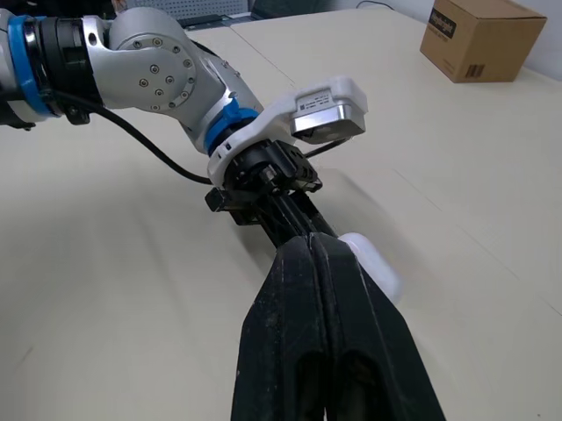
estimated depth of point (x=88, y=237) ... 0.29 m.
camera range to point (x=273, y=274) ... 0.08 m.
point (x=24, y=38) range from camera ... 0.20 m.
